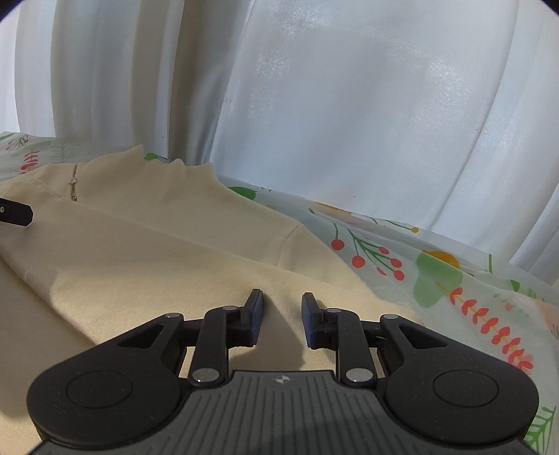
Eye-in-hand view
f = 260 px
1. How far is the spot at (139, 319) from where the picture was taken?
13.0 cm
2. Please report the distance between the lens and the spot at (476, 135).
24.8 cm
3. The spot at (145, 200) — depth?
22.5 cm
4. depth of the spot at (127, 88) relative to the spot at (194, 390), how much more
22.7 cm
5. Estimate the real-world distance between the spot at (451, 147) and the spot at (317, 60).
19.7 cm
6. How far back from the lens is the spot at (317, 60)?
24.5 cm
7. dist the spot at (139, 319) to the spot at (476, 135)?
39.3 cm
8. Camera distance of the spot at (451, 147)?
26.9 cm
